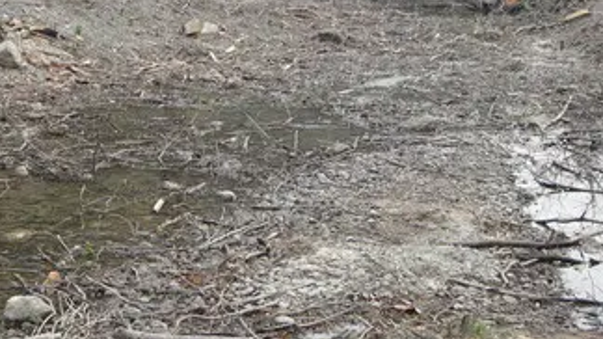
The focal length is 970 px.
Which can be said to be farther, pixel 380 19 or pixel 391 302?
pixel 380 19

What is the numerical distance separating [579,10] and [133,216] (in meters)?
13.2

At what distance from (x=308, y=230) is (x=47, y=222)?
189cm

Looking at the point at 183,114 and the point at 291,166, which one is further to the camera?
the point at 183,114

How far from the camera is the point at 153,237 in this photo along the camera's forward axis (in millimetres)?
6639

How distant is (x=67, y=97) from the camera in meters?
11.3

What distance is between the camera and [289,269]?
5.93 metres

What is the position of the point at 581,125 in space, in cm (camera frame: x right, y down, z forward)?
(305, -47, 1055)

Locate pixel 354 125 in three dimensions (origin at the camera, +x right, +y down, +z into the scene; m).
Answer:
(0.59, -0.49, 10.76)

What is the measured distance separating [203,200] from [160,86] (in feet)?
16.7

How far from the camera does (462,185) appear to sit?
8.05m

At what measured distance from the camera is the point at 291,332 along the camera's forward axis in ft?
16.5

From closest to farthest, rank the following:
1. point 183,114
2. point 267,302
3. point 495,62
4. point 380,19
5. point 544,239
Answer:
point 267,302 < point 544,239 < point 183,114 < point 495,62 < point 380,19

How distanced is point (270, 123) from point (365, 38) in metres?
7.10

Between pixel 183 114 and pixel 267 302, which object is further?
pixel 183 114

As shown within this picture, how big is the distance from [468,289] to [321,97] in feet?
22.8

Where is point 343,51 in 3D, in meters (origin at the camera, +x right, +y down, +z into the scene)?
(0.69, -1.96, 16.09)

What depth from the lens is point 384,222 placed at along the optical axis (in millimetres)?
6935

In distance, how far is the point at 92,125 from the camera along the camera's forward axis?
10.1 metres

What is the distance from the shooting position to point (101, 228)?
22.5ft

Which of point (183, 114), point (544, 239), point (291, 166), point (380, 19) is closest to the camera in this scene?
point (544, 239)

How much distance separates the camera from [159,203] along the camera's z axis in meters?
7.41

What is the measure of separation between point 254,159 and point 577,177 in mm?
2927
